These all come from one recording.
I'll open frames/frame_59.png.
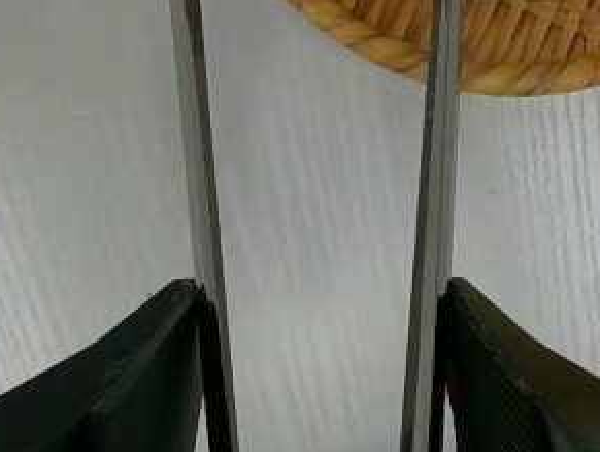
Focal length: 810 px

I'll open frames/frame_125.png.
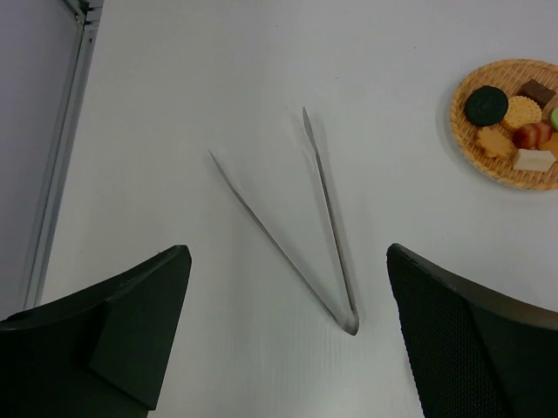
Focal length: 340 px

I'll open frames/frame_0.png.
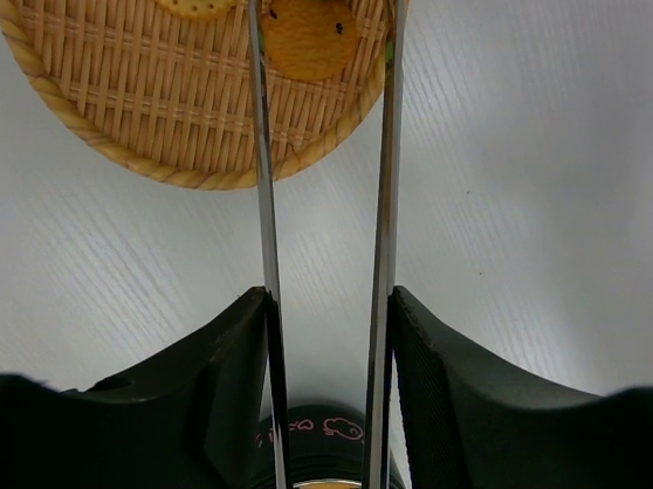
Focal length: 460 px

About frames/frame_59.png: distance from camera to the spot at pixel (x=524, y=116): 242 millimeters
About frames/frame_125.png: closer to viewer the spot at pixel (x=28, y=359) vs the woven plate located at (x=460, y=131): the spot at pixel (x=28, y=359)
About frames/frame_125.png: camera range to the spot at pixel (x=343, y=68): 478 millimeters
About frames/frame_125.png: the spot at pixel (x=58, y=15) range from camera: 537 millimeters
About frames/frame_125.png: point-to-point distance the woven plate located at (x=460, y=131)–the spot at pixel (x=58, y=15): 625 millimeters
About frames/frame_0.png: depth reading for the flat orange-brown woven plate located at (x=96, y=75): 208 millimeters
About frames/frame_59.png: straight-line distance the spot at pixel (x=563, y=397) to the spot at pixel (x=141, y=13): 182 millimeters
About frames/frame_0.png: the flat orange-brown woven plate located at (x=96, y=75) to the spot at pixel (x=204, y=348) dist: 171 millimeters
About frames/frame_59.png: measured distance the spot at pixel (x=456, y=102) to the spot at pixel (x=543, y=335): 83 millimeters
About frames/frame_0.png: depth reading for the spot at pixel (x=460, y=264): 282 millimeters
